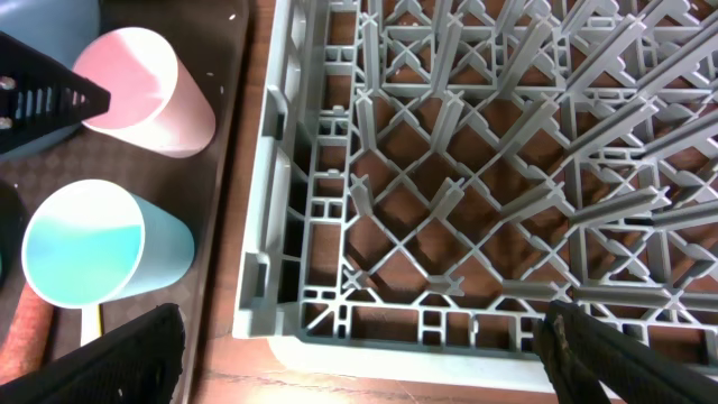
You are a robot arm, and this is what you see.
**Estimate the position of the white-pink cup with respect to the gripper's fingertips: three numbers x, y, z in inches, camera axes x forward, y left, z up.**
[5.5, 5.0, 3.5]

